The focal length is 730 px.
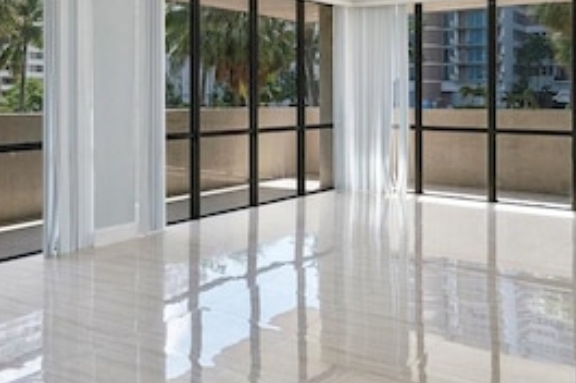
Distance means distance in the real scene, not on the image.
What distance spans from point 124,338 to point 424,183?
305 inches

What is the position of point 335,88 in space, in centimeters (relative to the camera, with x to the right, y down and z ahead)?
(68, -158, 1126)

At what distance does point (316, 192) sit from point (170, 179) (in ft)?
9.76

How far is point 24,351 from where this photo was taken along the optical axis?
402 cm

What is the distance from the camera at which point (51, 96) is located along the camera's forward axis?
240 inches

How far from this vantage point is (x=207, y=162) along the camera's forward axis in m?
9.22

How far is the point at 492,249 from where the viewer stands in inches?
290

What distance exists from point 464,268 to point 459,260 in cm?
33

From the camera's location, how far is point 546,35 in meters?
10.2

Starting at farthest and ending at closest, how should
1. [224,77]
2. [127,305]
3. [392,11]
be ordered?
1. [392,11]
2. [224,77]
3. [127,305]

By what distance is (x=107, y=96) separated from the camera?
22.3ft

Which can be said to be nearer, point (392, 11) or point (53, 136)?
point (53, 136)

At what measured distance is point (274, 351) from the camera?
169 inches

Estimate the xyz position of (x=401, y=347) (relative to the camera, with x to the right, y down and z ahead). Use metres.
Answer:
(0.60, 0.85, 4.48)

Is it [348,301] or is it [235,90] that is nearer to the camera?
[348,301]

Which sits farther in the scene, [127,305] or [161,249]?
[161,249]

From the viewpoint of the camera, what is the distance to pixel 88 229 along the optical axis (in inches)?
261

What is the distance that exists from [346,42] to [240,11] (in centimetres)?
254

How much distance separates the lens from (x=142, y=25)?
7134 millimetres

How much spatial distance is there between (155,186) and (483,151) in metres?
5.41

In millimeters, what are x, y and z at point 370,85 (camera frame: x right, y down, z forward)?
(1169, -1581, 11092)

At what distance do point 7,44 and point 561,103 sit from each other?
7188 millimetres

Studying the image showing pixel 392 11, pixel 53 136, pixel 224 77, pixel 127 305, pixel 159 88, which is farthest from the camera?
pixel 392 11
